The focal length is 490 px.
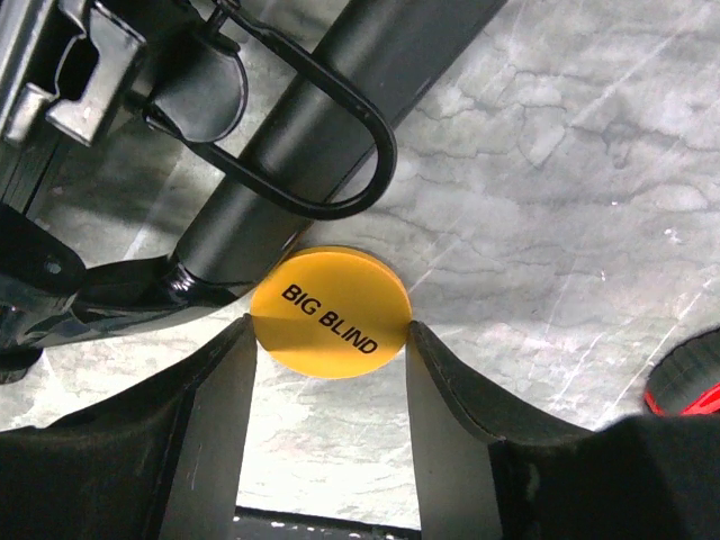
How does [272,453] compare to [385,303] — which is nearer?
[385,303]

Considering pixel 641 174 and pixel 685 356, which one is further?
pixel 685 356

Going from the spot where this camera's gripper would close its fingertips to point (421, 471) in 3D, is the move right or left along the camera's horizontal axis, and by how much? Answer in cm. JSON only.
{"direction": "right", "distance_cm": 2.3}

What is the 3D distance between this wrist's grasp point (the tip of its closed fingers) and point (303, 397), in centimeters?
4.4

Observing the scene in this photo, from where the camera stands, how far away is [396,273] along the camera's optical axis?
0.15 metres

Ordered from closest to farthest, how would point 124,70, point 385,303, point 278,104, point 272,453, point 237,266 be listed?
1. point 124,70
2. point 278,104
3. point 237,266
4. point 385,303
5. point 272,453

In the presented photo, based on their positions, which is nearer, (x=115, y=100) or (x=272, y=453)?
(x=115, y=100)

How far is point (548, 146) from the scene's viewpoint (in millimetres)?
124

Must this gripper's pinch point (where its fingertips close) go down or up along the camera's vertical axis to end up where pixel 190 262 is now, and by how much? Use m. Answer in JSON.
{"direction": "up", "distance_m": 0.020}

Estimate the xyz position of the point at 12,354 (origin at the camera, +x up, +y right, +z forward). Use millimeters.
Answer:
(-18, -75, 102)

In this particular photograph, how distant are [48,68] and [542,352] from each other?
157 mm

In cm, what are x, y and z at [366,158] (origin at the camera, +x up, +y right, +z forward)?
(2.4, 0.1, 10.6)

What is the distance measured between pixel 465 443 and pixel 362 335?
0.08m

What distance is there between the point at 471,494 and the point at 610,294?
11.1 cm

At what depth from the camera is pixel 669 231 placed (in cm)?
14.0

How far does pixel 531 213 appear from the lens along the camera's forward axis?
0.444 feet

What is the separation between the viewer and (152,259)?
0.401ft

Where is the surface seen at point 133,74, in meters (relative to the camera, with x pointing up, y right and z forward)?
(0.026, -0.030, 0.064)

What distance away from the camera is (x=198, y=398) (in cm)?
8.7

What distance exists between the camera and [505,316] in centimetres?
15.8

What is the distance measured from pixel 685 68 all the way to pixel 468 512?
111mm

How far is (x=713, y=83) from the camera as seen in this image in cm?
11.6

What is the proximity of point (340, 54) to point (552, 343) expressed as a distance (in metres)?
0.12

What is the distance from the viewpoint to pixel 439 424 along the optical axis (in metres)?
0.09

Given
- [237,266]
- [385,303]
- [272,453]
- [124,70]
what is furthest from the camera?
[272,453]

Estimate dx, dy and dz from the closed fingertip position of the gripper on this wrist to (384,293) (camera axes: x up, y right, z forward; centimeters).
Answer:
(1.1, 1.6, -0.7)
